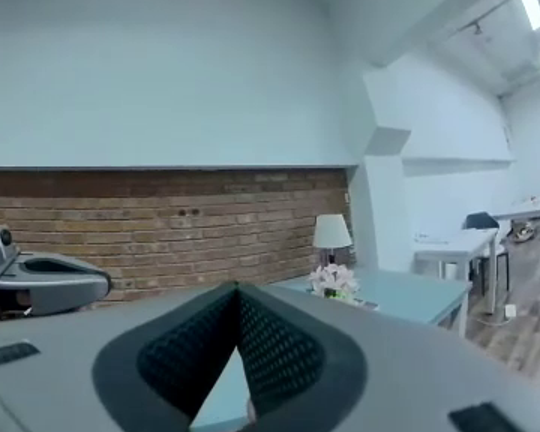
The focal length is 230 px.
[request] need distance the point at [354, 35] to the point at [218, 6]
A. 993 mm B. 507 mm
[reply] A. 993 mm
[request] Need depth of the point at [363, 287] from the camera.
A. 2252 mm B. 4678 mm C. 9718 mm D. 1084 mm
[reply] D. 1084 mm
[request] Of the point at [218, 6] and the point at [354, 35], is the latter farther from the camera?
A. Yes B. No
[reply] A. Yes
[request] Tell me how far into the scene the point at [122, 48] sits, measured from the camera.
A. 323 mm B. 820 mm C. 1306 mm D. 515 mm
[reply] B. 820 mm
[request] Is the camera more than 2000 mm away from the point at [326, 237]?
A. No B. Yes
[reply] A. No
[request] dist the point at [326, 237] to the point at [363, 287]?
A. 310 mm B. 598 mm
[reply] A. 310 mm
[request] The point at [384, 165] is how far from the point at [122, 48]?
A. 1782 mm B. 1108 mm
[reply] A. 1782 mm
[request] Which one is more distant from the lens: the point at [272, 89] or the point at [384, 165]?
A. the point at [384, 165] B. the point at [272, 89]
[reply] A. the point at [384, 165]
